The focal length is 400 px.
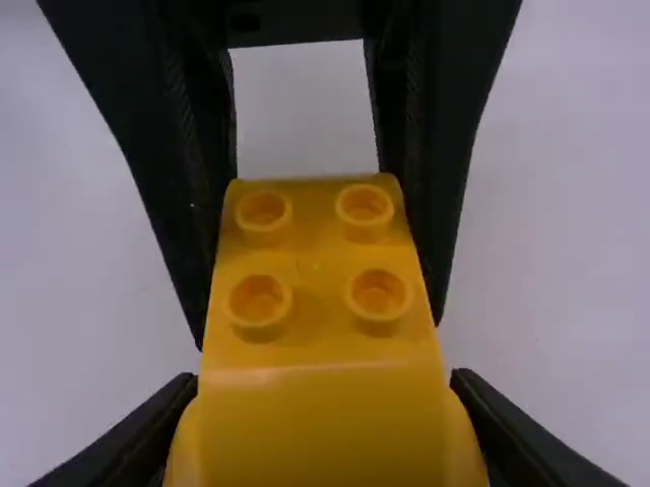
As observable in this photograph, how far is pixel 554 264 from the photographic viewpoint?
0.137 m

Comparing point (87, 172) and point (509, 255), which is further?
point (87, 172)

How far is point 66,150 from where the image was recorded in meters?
0.171

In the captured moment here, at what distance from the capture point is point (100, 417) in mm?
104

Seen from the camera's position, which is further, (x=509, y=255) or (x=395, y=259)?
(x=509, y=255)

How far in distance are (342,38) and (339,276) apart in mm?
77

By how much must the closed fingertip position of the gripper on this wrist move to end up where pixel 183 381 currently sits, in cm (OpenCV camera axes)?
(-3.1, -0.6, -1.0)

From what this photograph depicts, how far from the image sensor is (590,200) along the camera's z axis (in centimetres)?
15.7

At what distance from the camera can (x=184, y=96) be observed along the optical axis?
61 millimetres

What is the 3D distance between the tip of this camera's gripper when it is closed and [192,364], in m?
0.043

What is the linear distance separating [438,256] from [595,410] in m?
0.078

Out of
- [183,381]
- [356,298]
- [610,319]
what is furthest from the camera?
[610,319]

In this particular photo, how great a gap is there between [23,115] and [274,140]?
0.402ft

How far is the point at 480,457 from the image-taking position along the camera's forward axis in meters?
0.067

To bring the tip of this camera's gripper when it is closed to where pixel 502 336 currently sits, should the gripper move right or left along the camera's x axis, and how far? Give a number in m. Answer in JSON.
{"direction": "right", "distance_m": 0.053}

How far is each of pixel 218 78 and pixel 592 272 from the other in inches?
5.24

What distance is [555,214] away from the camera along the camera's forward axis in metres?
0.151

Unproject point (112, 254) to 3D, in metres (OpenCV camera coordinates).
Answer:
(-0.074, 0.002, 0.137)

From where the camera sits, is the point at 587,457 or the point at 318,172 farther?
the point at 318,172

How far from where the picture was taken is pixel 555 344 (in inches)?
4.67

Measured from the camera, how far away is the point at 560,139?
0.181 meters

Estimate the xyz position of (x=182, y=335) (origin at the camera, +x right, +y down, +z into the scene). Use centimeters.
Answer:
(-4.3, 2.6, 11.9)

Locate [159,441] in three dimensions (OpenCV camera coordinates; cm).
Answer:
(-3.0, 3.5, 7.0)

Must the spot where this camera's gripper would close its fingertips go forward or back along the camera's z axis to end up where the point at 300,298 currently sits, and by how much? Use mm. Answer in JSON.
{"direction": "back", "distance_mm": 30}

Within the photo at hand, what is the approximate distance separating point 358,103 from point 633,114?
0.136 m

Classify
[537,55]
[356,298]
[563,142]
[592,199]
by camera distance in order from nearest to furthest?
[356,298] → [592,199] → [563,142] → [537,55]

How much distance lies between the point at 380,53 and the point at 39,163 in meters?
0.153
